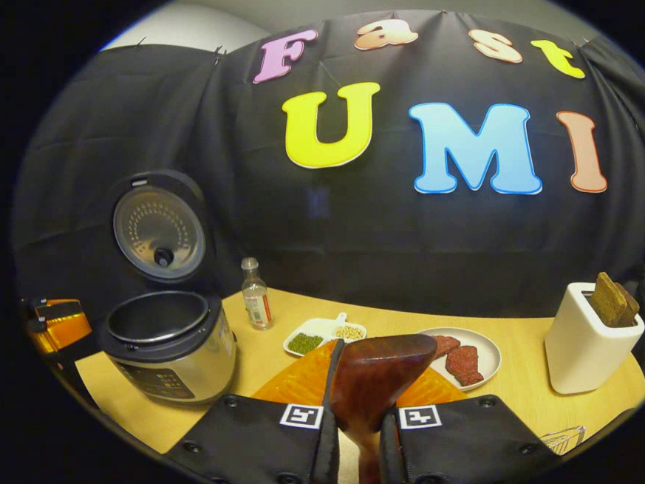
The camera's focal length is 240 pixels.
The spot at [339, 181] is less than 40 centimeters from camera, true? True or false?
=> false
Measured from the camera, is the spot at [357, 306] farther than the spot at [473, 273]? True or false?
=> true
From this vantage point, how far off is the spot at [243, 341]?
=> 52.3 centimeters
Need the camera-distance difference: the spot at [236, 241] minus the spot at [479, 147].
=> 35.4 centimeters
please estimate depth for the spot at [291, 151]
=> 69.3 centimeters
